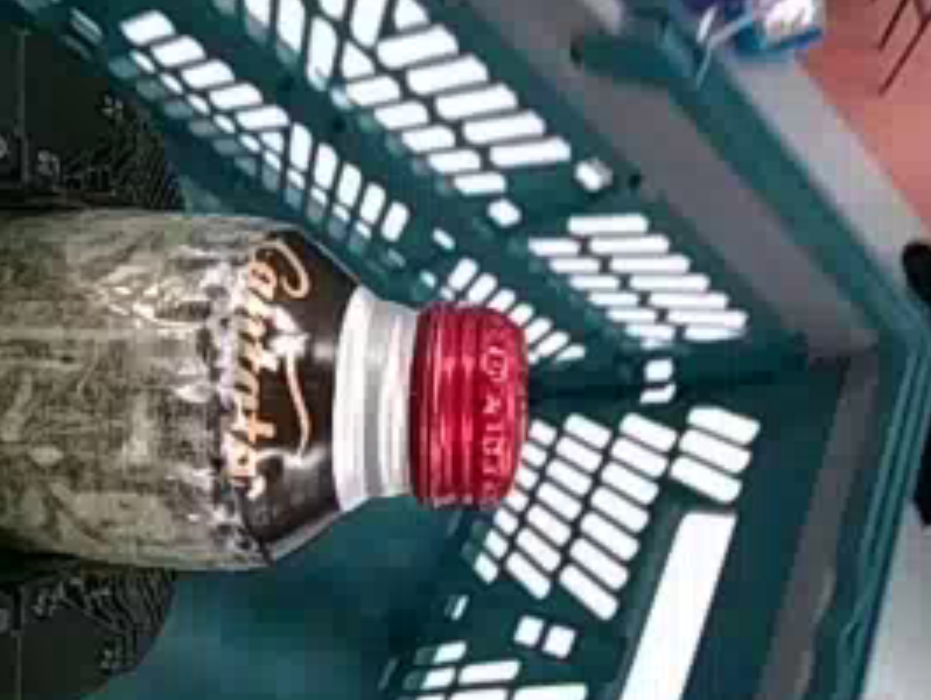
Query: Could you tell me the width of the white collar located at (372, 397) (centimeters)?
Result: 1.4 centimeters
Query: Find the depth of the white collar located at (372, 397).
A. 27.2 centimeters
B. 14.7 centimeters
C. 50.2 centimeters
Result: B. 14.7 centimeters
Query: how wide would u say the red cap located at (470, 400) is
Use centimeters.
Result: 2.3 centimeters
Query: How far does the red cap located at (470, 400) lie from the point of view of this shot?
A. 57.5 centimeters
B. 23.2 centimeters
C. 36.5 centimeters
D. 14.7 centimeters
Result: D. 14.7 centimeters
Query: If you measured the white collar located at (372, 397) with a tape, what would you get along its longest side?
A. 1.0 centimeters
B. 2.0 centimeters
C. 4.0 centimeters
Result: C. 4.0 centimeters
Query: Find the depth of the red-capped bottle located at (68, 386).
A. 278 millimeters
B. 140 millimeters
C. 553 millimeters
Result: B. 140 millimeters
